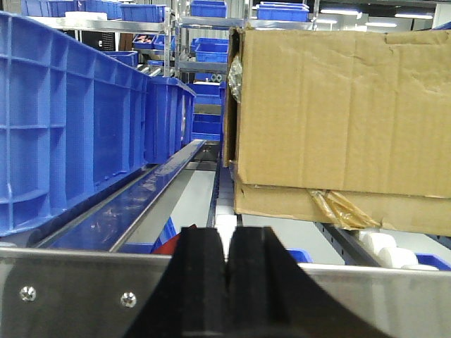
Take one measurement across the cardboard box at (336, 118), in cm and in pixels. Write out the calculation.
True size ≈ 18.6 cm
Edges: (336, 224), (337, 31)
Size in the image = √((337 − 336)² + (224 − 31)²) = 193 px
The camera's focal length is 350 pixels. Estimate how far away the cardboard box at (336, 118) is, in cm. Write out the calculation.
Depth = focal length × true size / size in the image = 350 × 18.6 / 193 = 33.7 cm
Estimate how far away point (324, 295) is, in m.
0.078
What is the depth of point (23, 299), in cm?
19.2
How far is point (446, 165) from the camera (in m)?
0.324
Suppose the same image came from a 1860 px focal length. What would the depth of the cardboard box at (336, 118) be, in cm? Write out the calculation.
Depth = focal length × true size / size in the image = 1860 × 18.6 / 193 = 179.3 cm
